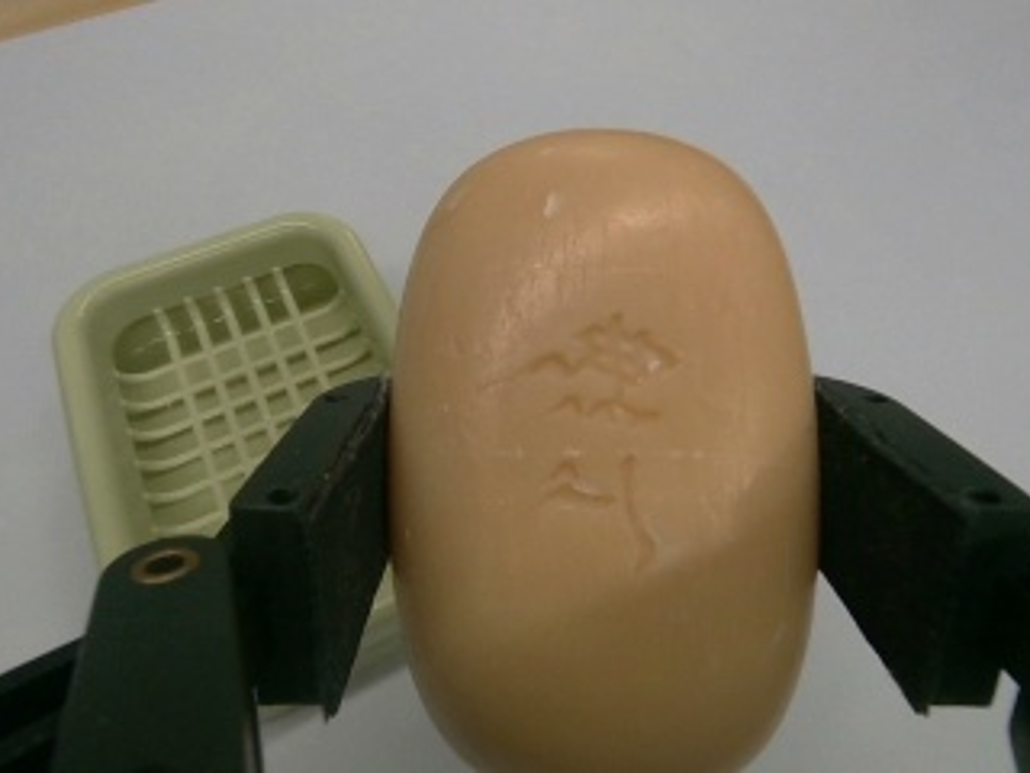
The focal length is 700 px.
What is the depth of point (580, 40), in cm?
30.6
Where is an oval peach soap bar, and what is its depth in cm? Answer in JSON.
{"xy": [603, 420], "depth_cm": 7.8}
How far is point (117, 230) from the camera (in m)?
0.241
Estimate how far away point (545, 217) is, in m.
0.083
